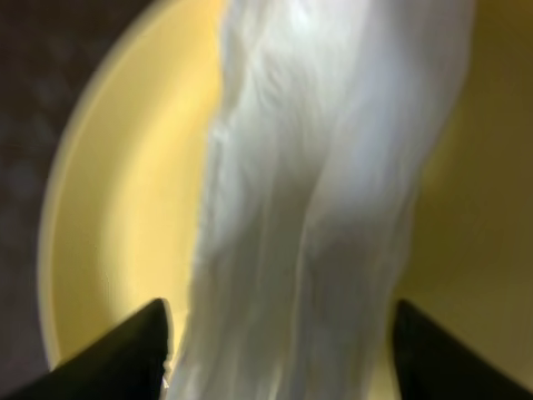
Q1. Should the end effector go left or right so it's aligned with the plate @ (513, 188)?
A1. right

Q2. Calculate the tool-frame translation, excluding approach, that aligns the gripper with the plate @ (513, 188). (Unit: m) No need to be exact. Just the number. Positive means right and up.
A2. 0.07, 0.03

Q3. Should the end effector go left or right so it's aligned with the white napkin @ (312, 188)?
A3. right

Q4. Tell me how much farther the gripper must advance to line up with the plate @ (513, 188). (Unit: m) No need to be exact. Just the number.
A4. 0.03

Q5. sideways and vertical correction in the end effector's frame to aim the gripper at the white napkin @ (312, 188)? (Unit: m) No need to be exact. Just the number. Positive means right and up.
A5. 0.01, 0.03

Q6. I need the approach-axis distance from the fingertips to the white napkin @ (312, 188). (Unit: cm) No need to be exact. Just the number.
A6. 3

